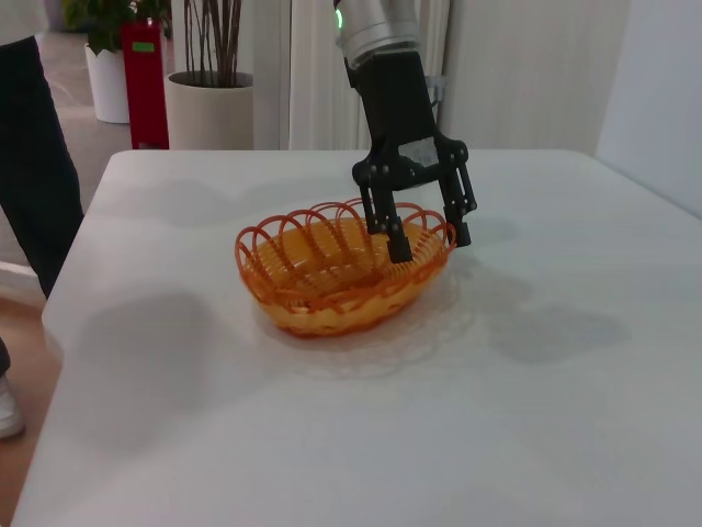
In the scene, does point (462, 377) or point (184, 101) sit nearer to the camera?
point (462, 377)

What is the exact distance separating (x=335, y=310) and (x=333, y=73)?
148.5 cm

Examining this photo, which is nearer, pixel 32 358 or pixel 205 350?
pixel 205 350

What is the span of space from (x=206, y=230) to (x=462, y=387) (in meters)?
0.30

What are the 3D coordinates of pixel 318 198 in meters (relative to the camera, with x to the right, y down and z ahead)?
(-0.041, -0.069, 0.687)

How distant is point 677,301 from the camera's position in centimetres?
52.3

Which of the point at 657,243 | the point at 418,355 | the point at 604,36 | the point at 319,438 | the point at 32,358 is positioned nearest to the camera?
the point at 319,438

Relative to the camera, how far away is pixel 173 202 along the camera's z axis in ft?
2.15

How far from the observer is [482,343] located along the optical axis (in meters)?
0.45

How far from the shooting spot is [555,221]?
0.67m

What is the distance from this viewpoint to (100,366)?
15.91 inches

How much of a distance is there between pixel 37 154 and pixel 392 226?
958 millimetres

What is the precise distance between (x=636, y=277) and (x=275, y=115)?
6.570ft

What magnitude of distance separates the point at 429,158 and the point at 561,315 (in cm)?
15.3

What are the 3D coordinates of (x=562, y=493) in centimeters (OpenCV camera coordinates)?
(10.0, 11.2, 33.0)

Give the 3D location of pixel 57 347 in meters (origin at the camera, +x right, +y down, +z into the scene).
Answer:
(-0.190, 0.052, 0.425)

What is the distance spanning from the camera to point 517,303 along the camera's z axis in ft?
1.65

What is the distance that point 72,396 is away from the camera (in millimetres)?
377

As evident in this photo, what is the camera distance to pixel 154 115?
2834 millimetres

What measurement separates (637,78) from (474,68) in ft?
2.21

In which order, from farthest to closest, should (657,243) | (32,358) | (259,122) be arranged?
(259,122), (32,358), (657,243)

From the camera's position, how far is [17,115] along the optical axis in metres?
1.13

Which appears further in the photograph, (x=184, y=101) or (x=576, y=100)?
(x=184, y=101)
